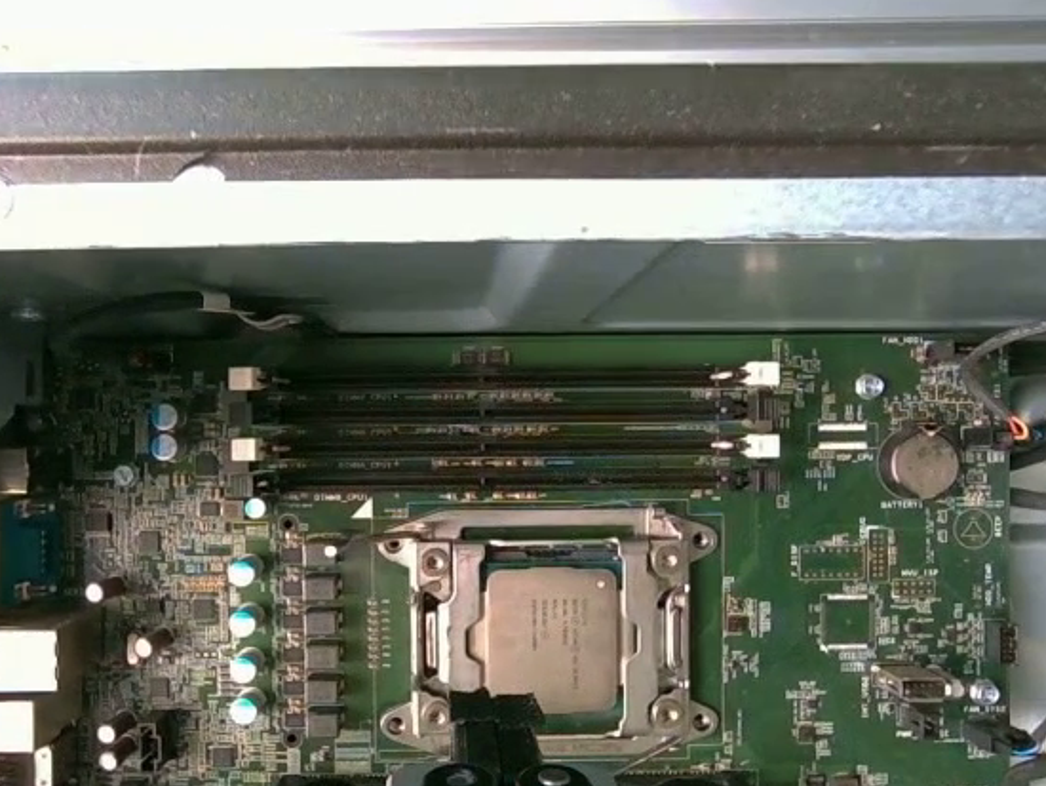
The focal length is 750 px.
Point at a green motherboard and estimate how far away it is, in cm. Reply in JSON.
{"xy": [723, 547], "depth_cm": 23.0}
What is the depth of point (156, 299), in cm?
17.5
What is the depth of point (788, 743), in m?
0.230
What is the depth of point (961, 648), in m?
0.230
